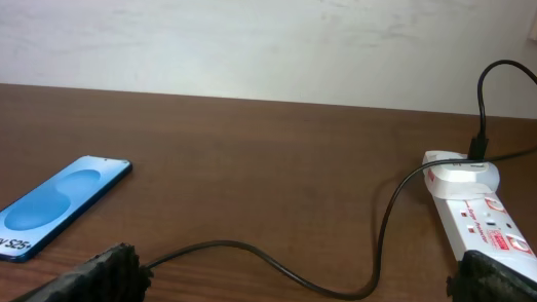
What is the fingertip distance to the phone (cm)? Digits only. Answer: 34.6
